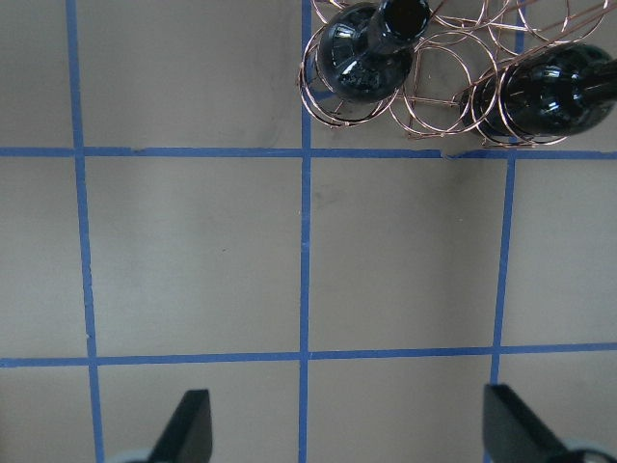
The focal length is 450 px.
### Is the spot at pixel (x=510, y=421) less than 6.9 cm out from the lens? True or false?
false

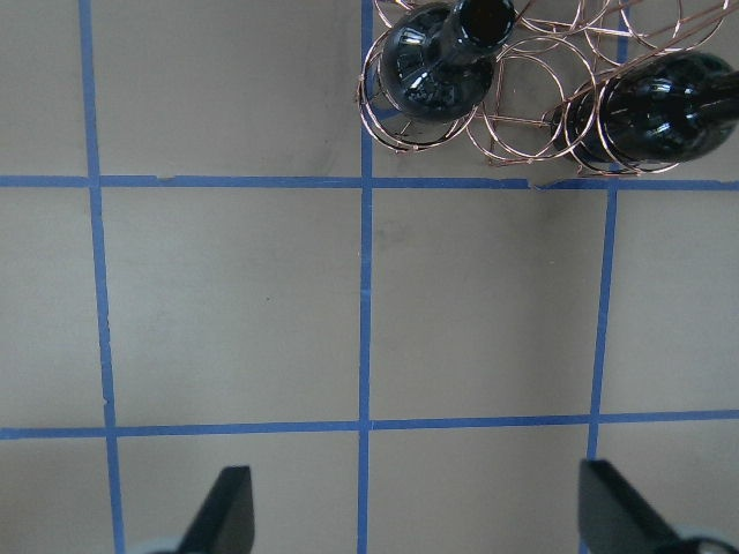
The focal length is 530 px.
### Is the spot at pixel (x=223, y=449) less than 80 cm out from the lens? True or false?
true

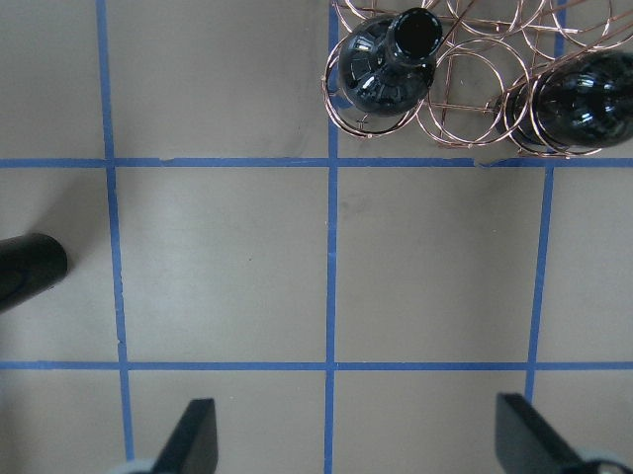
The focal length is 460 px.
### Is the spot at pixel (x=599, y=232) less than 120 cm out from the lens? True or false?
true

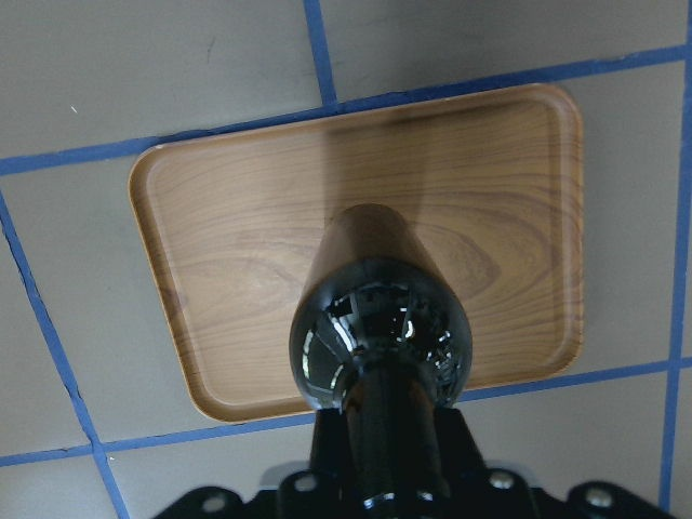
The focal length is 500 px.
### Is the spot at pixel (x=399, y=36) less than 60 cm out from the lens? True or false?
true

